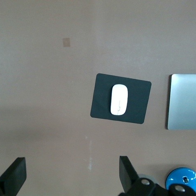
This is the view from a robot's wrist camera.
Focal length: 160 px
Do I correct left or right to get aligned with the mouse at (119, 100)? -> Right, that's it.
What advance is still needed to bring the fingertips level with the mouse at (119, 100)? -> Roughly 16.2 inches ahead of the tips.
